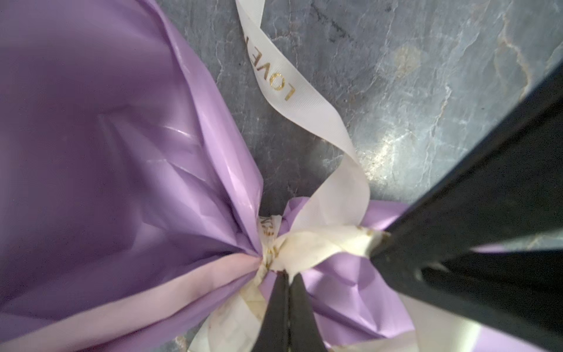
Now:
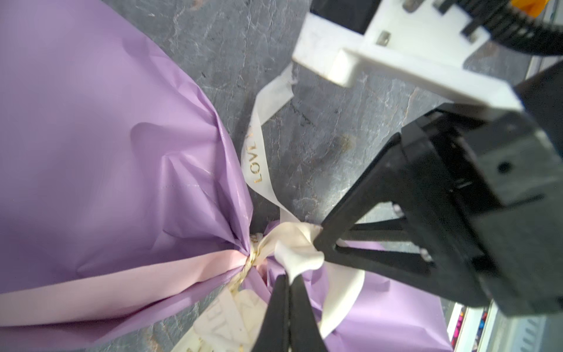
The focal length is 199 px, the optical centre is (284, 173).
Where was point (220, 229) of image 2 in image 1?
[210, 226]
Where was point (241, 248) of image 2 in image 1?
[247, 250]
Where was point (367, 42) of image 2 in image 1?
out of view
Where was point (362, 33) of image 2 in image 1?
out of view
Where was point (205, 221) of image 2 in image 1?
[187, 215]
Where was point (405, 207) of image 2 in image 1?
moved
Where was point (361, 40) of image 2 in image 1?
out of view
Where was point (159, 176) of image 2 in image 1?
[105, 148]
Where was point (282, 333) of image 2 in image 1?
on the gripper
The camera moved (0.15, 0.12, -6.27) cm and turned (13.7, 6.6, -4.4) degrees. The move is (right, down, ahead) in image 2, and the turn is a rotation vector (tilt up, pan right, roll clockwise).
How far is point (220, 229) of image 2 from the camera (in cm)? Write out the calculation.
Match in image 1: (210, 226)
Lens distortion: small
Without the rotation = (210, 226) rotated by (-13.7, -6.6, 4.4) degrees = (167, 278)
Disparity in x = 167 − 220 = -53 px
Pixels from centre = 167 − 284 = -117 px
Depth = (focal length × move right − pixels from centre × move ahead) ÷ disparity = (199 × 0.15 − (-117) × (-6.27)) ÷ (-53) = (29.85 − 733.59) ÷ (-53) = -703.74 ÷ (-53) = 13.3 cm
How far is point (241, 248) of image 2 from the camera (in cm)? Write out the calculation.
Match in image 1: (247, 250)
Lens distortion: small
Without the rotation = (247, 250) rotated by (-13.7, -6.6, 4.4) degrees = (207, 311)
Disparity in y = 311 − 248 = 63 px
Pixels from centre = 311 − 173 = 138 px
Depth = (focal length × move down − pixels from centre × move ahead) ÷ disparity = (199 × 0.12 − 138 × (-6.27)) ÷ 63 = (23.88 − (-865.26)) ÷ 63 = 889.14 ÷ 63 = 14.1 cm
